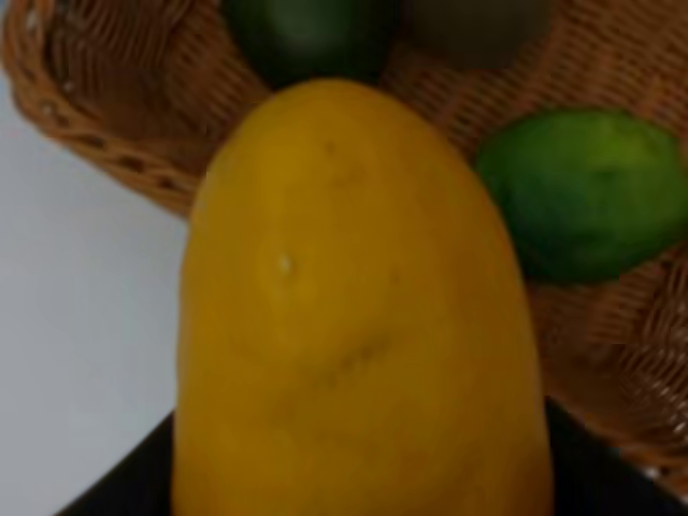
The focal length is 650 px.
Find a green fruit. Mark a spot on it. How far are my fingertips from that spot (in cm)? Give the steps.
Where the fingertips would meet: pixel (368, 429), depth: about 12.0 cm
Green fruit: pixel (588, 185), depth: about 22.3 cm
Ahead = object depth - fingertip depth = 22.3 - 12.0 = 10.3 cm
Right of the fingertips: about 7.9 cm
Down from the fingertips: about -5.7 cm
Distance = sqrt(ahead^2 + right^2 + down^2) = sqrt(10.3^2 + 7.9^2 + (-5.7)^2) = 14.2 cm
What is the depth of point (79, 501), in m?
0.084
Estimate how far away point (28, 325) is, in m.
0.271
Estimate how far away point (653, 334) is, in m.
0.271
